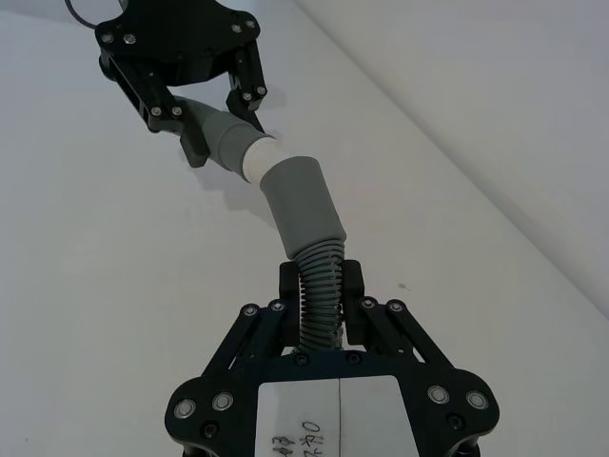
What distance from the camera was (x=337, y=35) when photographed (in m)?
0.53

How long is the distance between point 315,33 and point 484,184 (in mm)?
327

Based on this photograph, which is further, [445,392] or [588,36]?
[588,36]

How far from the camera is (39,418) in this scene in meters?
0.19

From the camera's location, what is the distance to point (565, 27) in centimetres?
27.6

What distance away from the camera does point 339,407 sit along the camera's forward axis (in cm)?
9.9

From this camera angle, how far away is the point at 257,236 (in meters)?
0.29

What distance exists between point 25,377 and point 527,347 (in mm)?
311

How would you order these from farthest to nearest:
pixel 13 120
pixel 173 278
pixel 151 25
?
pixel 13 120 > pixel 173 278 > pixel 151 25

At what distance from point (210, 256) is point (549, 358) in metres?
0.25

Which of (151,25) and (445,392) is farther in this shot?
(151,25)

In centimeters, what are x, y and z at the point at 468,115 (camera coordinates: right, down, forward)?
(16.4, -11.4, 37.7)

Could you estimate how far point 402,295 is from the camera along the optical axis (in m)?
0.27

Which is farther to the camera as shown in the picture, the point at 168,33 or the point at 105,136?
the point at 105,136

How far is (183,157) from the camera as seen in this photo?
326 millimetres

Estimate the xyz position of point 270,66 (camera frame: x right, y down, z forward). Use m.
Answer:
(-0.043, -0.196, 0.449)

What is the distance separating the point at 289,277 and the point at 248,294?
0.351 ft

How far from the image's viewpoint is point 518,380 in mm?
241

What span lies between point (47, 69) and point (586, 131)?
497mm

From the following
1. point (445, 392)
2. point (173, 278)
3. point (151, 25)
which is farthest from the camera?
point (173, 278)

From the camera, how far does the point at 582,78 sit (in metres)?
0.28

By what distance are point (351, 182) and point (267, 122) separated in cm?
11.0

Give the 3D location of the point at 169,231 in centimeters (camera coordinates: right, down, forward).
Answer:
(-10.1, 0.3, 27.6)
